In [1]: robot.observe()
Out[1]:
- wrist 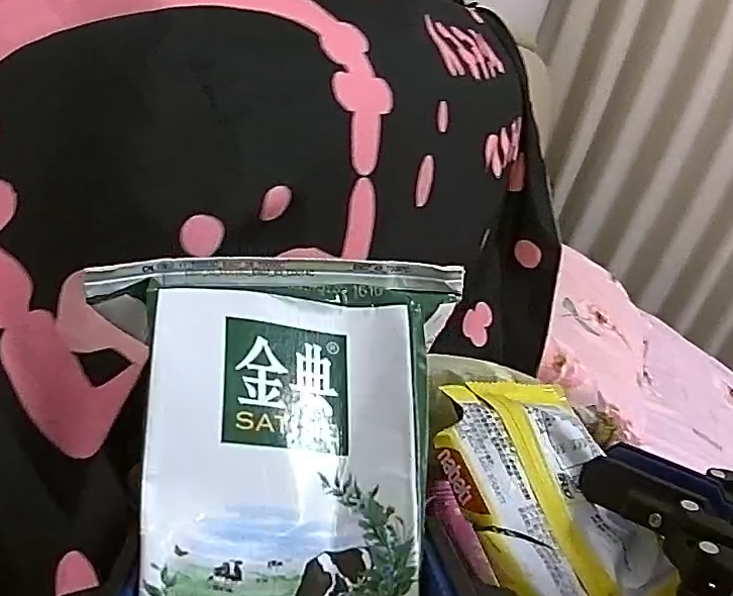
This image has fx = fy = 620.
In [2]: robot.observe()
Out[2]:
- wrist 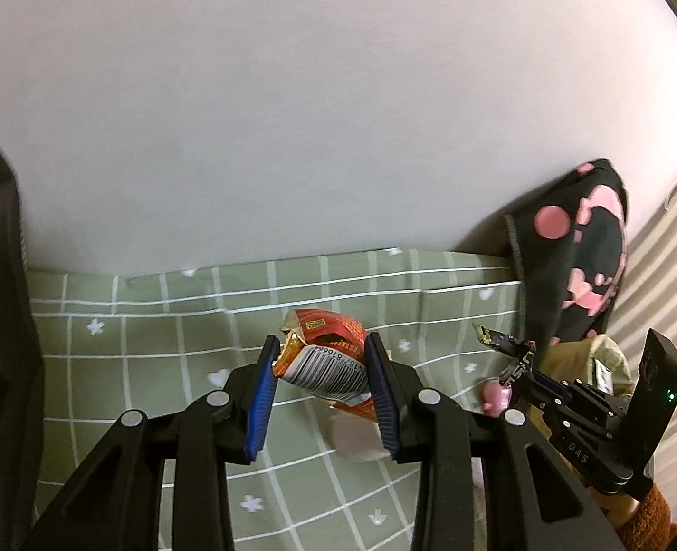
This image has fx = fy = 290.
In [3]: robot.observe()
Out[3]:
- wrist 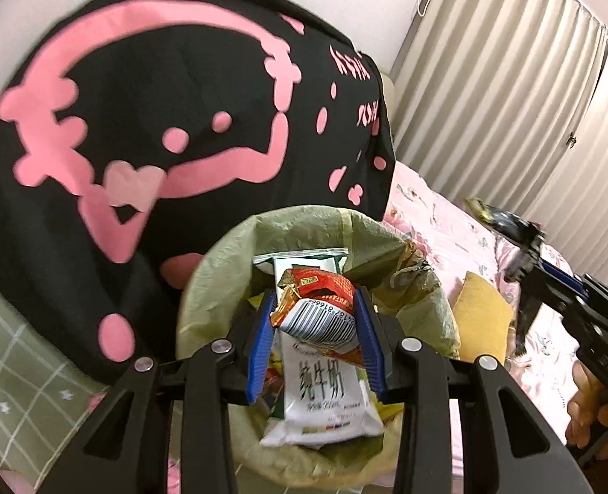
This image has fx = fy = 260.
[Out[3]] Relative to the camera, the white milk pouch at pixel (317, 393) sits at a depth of 15.7 cm.
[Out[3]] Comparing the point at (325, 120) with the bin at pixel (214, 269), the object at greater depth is the point at (325, 120).
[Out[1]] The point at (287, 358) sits 12.3 cm from the camera.
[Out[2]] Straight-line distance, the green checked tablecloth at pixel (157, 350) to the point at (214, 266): 9.0 cm.
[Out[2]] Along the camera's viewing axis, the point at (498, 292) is 29.7 cm out.
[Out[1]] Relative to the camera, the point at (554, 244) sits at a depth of 99.3 cm.
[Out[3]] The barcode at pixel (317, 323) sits 11.5 cm from the camera.
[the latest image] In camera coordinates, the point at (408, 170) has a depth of 129.5 cm.
